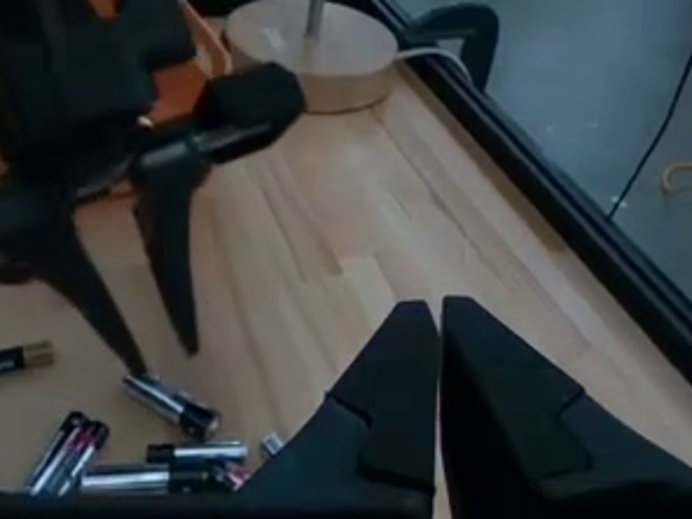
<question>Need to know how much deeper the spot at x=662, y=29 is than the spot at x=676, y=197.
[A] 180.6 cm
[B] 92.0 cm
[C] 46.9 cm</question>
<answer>[B] 92.0 cm</answer>
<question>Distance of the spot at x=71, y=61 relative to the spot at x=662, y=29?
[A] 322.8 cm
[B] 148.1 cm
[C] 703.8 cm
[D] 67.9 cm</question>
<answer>[A] 322.8 cm</answer>
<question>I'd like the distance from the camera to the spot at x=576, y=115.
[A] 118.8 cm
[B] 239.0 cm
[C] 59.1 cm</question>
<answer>[B] 239.0 cm</answer>
